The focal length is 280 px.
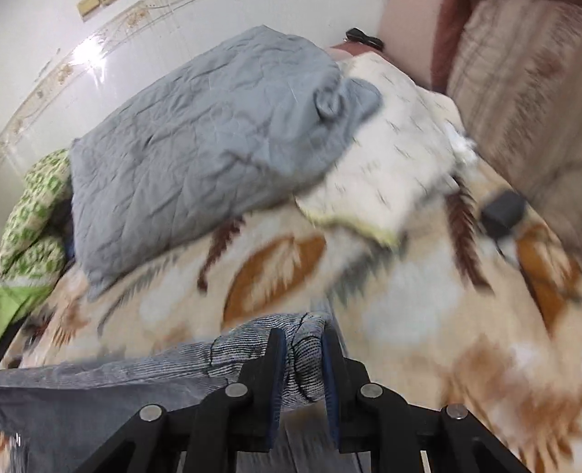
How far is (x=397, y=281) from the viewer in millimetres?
286

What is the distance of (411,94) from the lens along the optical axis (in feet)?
1.303

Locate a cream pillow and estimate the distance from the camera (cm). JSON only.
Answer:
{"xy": [391, 159], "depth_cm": 33.8}

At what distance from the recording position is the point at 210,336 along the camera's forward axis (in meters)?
0.320

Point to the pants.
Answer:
(112,379)

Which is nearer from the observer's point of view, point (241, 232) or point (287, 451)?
point (287, 451)

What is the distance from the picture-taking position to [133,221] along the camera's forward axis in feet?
1.413

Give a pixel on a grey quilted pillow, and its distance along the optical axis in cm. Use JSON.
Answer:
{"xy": [203, 132], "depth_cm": 41.8}

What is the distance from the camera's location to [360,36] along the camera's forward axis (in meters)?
0.641

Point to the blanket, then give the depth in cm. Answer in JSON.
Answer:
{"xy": [455, 306], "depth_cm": 23.6}

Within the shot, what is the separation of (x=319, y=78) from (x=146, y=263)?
442 millimetres

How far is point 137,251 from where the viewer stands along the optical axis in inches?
18.06

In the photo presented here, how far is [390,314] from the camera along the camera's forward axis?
259mm

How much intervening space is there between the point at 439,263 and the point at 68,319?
2.283 ft

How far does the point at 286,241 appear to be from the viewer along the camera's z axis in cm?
40.6

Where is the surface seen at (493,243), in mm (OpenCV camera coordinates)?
(238, 2, 270)

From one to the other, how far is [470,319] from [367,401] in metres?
0.213

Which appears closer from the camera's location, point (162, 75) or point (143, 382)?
point (143, 382)

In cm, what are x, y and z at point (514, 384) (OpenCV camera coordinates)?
(18.9, 11.9, 15.5)

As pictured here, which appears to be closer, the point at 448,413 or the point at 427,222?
the point at 448,413

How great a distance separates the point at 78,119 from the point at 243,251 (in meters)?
0.821
